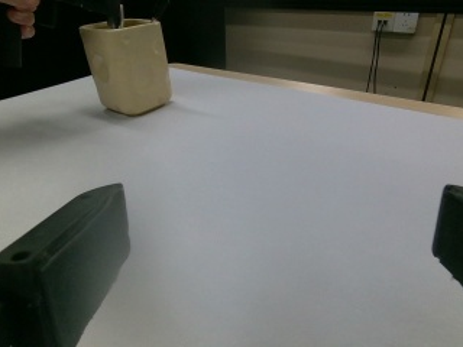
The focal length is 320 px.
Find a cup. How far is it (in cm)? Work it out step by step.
Position in the image: (125, 49)
Endpoints: (120, 28), (137, 115)
Size in the image = √((137 − 120)² + (115 − 28)²) = 89 px
Physical size ≈ 10.5 cm
Depth = focal length × physical size ÷ size in the image = 320 × 10.5 ÷ 89 = 37.8 cm
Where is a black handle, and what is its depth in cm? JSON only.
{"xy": [7, 32], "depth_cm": 34.4}
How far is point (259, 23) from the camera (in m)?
1.598
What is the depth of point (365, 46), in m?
1.383
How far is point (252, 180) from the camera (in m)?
0.280
